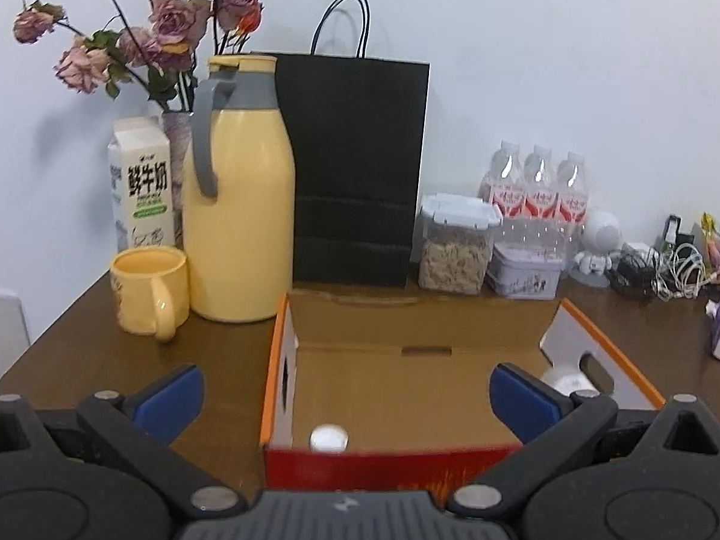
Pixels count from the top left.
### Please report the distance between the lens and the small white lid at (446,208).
64 centimetres.

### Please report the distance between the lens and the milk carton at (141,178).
55 centimetres.

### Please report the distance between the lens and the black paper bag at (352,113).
59 centimetres.

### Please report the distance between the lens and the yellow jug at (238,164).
47 centimetres.

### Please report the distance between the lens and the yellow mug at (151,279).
46 centimetres.

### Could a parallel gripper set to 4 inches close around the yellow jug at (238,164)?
Nope.

